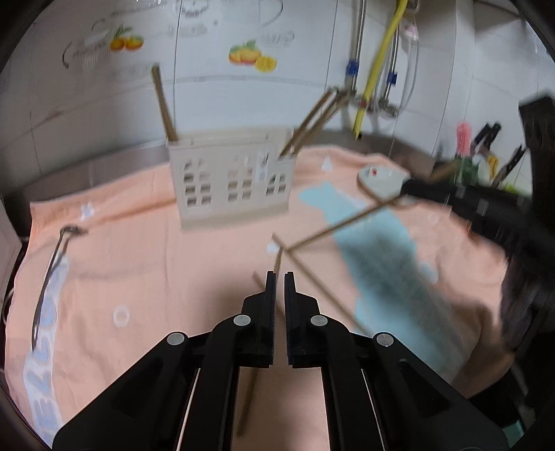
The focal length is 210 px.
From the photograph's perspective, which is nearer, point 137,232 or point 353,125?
point 137,232

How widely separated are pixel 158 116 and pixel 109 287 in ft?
0.98

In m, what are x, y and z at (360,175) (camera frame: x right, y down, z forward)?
(0.200, -0.120, 0.494)

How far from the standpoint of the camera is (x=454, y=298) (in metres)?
0.24

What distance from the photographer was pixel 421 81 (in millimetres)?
434

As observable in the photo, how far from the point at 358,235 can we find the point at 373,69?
16.80 inches

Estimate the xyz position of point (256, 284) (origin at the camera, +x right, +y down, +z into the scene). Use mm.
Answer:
(-29, 75, 257)

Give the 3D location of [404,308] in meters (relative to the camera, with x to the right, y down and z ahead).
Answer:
(0.170, 0.115, 0.239)

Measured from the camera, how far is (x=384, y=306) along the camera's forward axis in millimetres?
244

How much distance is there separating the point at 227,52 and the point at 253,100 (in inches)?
4.62

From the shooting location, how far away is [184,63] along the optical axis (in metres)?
0.27

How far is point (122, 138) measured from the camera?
295mm

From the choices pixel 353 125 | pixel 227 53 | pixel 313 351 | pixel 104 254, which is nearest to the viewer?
pixel 313 351

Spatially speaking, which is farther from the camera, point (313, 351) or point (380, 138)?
point (380, 138)

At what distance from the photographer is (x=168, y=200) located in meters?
0.35

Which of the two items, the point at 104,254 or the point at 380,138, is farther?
the point at 380,138

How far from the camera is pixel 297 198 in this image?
1.406 ft

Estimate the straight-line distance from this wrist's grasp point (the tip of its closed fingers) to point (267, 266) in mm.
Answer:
156

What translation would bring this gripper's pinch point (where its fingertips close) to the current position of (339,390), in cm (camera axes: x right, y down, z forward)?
(1.8, 1.3, -8.5)

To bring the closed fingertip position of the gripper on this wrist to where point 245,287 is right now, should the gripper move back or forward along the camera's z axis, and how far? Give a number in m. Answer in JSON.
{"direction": "forward", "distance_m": 0.122}

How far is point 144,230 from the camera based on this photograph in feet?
0.99

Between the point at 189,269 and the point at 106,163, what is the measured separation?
0.851 ft

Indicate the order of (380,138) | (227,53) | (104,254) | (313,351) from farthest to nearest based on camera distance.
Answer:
(380,138) > (227,53) > (104,254) > (313,351)

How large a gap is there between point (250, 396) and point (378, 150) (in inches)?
26.70

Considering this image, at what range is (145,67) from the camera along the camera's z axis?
23.6cm

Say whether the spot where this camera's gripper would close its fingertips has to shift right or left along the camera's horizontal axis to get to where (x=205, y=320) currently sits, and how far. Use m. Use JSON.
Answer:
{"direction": "left", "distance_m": 0.081}
